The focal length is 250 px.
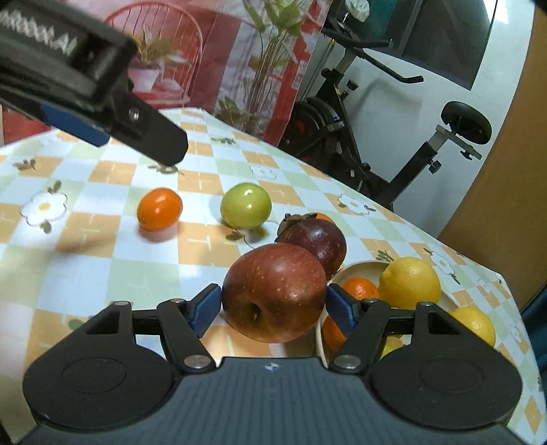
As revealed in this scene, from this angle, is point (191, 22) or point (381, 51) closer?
point (191, 22)

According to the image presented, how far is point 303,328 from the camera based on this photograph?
0.405 feet

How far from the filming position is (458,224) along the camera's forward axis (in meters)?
0.501

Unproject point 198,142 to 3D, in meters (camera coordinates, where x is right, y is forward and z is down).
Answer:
(-0.125, 0.402, -0.140)

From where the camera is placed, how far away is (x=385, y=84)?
112.1cm

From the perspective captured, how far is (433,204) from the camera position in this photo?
1052mm

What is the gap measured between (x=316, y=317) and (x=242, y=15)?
40.48 inches

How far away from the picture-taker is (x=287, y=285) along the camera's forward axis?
0.117 m

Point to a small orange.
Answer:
[159, 209]

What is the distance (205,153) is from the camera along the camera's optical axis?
0.375 meters

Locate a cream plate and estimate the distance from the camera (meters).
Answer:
(356,269), 0.221 meters

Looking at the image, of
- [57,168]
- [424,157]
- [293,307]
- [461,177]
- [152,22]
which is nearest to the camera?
[293,307]

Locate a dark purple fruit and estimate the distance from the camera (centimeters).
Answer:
(316, 240), 18.9 centimeters

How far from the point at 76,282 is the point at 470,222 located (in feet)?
2.297

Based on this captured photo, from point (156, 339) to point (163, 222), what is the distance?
103 mm

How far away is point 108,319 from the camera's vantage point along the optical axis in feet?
0.227

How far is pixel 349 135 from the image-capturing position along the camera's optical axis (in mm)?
1057

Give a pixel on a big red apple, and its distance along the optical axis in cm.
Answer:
(275, 293), 11.6 cm

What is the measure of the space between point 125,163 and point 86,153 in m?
0.069

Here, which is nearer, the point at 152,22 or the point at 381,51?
the point at 152,22

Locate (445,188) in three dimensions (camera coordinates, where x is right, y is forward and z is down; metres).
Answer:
(0.813, 0.992, -0.173)

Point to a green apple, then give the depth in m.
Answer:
(245, 205), 0.229 m
